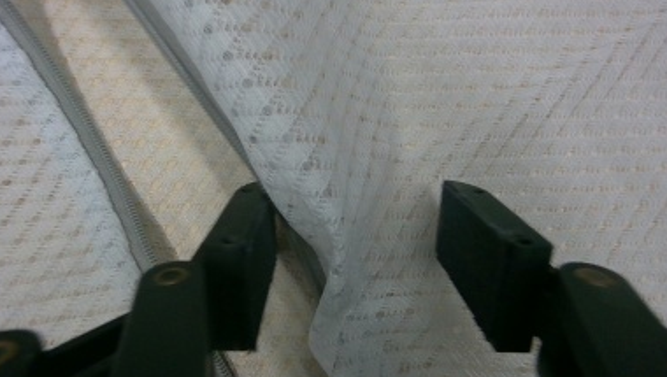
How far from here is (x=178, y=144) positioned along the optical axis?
0.365ft

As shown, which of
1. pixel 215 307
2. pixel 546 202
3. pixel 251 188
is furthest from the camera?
pixel 546 202

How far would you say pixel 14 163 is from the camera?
0.107m

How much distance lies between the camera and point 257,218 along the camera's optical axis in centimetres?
7.8

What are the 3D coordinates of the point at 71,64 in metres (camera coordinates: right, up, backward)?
(-0.079, 0.037, -0.111)

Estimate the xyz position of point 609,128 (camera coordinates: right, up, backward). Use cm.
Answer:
(8.6, 1.9, -12.0)

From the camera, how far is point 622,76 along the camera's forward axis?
0.402 ft

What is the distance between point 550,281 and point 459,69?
7.6 cm

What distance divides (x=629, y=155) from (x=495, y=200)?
0.221ft

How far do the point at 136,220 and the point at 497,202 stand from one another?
0.095 meters

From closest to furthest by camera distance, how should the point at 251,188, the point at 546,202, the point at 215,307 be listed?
the point at 215,307, the point at 251,188, the point at 546,202

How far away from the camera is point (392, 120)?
0.114 meters

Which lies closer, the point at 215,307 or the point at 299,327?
the point at 215,307

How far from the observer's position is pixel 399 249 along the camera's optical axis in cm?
9.6

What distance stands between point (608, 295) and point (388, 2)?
0.101m

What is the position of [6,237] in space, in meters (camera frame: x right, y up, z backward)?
(-0.093, -0.014, -0.105)

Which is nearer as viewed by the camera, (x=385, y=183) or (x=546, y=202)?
(x=385, y=183)

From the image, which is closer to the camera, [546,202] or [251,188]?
[251,188]

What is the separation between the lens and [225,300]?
0.069 metres

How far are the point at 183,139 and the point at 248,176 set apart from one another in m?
0.027

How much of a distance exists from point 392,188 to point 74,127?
9.4 centimetres

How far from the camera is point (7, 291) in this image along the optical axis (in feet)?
0.340

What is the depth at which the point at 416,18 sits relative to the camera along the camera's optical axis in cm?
12.2
